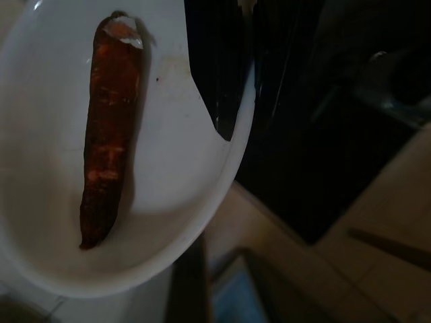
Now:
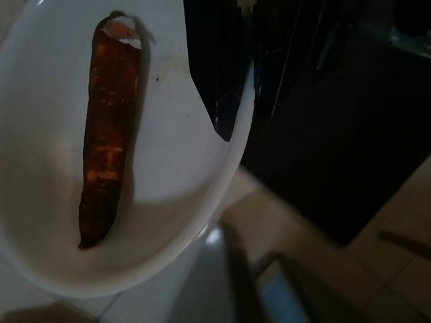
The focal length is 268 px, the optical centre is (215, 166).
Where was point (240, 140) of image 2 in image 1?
moved
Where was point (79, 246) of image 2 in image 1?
moved
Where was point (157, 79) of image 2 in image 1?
moved
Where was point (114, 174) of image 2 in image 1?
moved
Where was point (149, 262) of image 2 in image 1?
on the gripper
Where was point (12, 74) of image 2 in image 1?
out of view
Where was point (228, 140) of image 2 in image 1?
on the gripper
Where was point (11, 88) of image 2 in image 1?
out of view
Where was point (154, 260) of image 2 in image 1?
on the gripper
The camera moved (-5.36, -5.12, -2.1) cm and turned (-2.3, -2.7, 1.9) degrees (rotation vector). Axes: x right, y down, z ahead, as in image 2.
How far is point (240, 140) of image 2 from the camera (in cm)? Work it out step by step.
In image 1: it moved, so can't triangulate
Depth by eye ≈ 8.3 cm
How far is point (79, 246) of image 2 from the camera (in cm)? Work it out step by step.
In image 1: it moved, so can't triangulate
Depth by eye ≈ 13.7 cm
